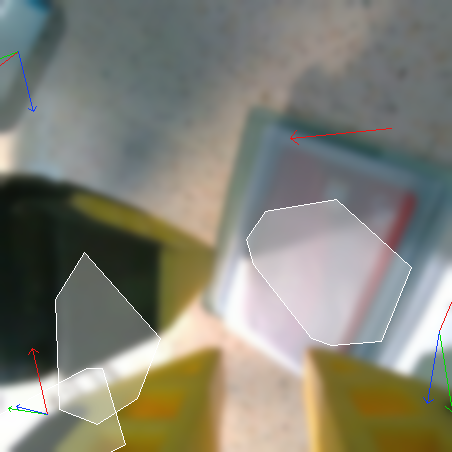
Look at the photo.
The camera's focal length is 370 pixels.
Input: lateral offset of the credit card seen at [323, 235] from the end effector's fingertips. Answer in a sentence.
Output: To be in line with the credit card seen at [323, 235], the fingertips should slide 2.3 cm to the right.
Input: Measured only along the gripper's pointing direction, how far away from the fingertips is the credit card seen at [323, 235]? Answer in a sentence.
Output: The forward offset of the credit card seen at [323, 235] from the gripper's fingertips along the gripper's pointing direction is 5.8 cm.
